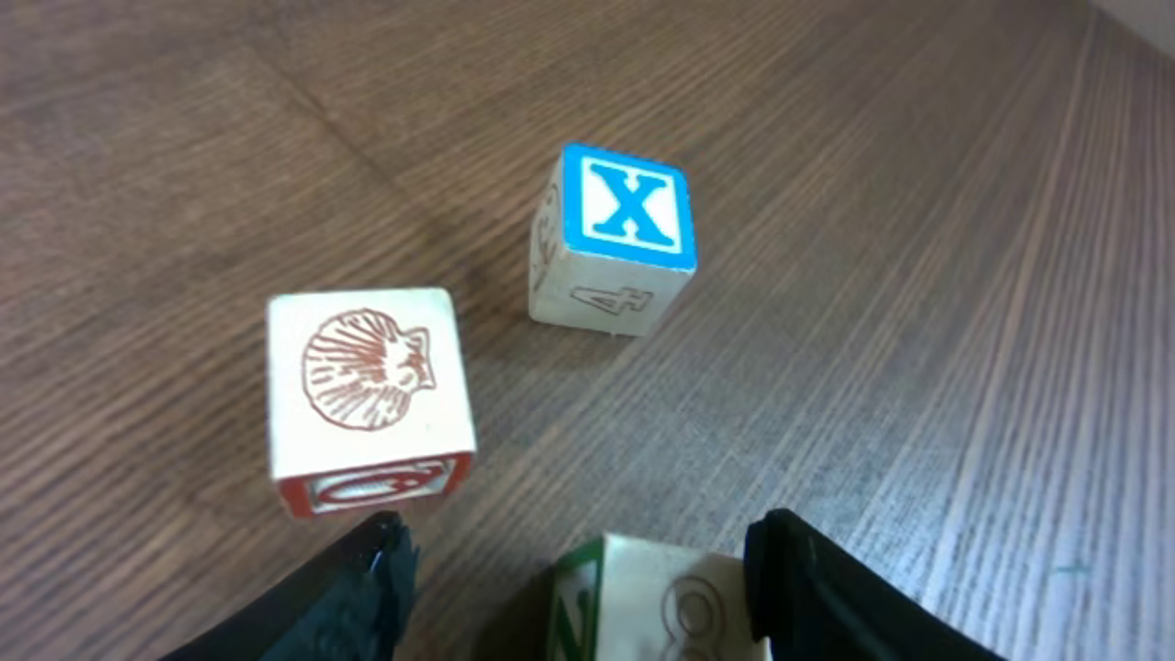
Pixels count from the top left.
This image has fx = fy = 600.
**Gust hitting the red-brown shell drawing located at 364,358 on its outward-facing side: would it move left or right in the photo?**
right

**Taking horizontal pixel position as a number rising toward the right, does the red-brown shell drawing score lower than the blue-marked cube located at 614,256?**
yes

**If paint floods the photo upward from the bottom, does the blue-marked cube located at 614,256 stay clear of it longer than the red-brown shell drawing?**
yes

